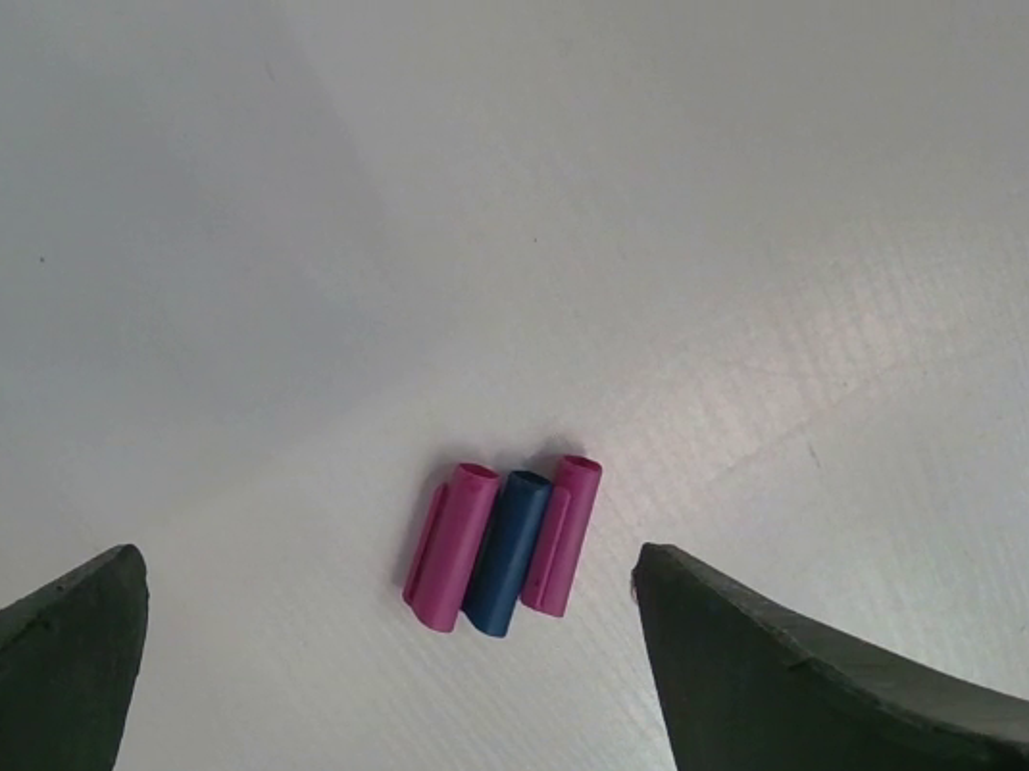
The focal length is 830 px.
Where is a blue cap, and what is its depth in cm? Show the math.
Pixel: (526, 495)
Edges: (482, 630), (530, 474)
Span in the image = √((530 − 482)² + (630 − 474)²) = 163 px
Actual span ≈ 4.1 cm
Distance = focal length × actual span / span in the image = 830 × 4.1 / 163 = 20.9 cm
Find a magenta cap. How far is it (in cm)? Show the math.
Pixel: (456, 514)
Edges: (423, 624), (474, 465)
Span in the image = √((474 − 423)² + (624 − 465)²) = 167 px
Actual span ≈ 4.2 cm
Distance = focal length × actual span / span in the image = 830 × 4.2 / 167 = 20.9 cm
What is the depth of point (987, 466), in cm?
22.7
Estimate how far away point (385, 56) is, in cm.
17.0
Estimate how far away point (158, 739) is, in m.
0.216
